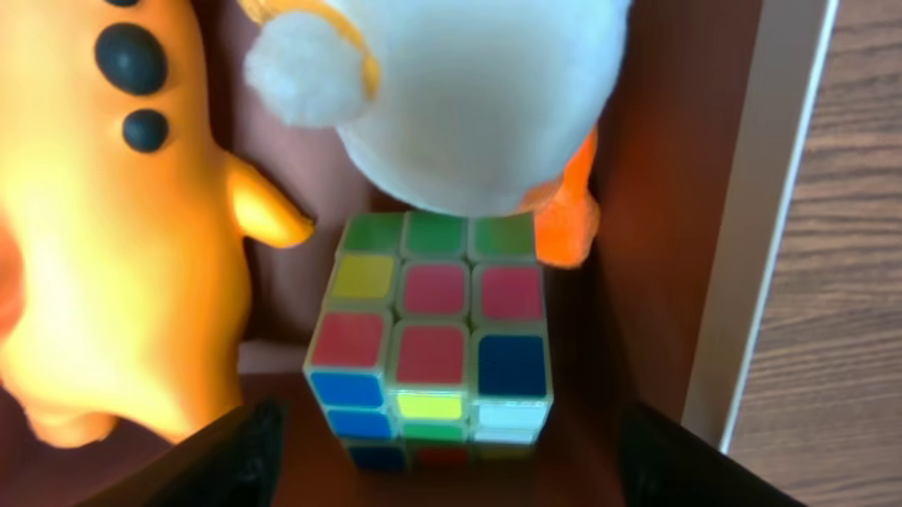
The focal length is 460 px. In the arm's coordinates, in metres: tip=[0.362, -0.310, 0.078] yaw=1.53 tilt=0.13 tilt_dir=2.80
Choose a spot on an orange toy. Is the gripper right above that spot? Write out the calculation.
Orange toy: at (113, 254)
Where the gripper would land: (447, 390)
Error right in the picture ≈ -0.083 m
Error up in the picture ≈ 0.026 m
Picture right, in the arm's axes = (cos(yaw), sin(yaw)) = (cos(1.53), sin(1.53)) = (0.041, 0.999)
Picture up, in the arm's axes = (-sin(yaw), cos(yaw)) = (-0.999, 0.041)
Move = error right × picture right + error up × picture up = -0.083 × (0.041, 0.999) + 0.026 × (-0.999, 0.041) = (-0.029, -0.082) m
Goal = tip + move = (0.362, -0.310) + (-0.029, -0.082) = (0.333, -0.392) m
Distance to move = √((-0.029)² + (-0.082)²) = 0.087 m
Lined up (within 0.02 m)? 0.087 ≥ 0.02, so no
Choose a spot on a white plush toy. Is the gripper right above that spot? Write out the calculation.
White plush toy: at (451, 86)
Where the gripper would land: (447, 390)
Error right in the picture ≈ 0.000 m
Error up in the picture ≈ 0.065 m
Picture right, in the arm's axes = (cos(yaw), sin(yaw)) = (cos(1.53), sin(1.53)) = (0.041, 0.999)
Picture up, in the arm's axes = (-sin(yaw), cos(yaw)) = (-0.999, 0.041)
Move = error right × picture right + error up × picture up = 0.000 × (0.041, 0.999) + 0.065 × (-0.999, 0.041) = (-0.065, 0.003) m
Goal = tip + move = (0.362, -0.310) + (-0.065, 0.003) = (0.297, -0.307) m
Distance to move = √((-0.065)² + 0.003²) = 0.065 m
Lined up (within 0.02 m)? 0.065 ≥ 0.02, so no
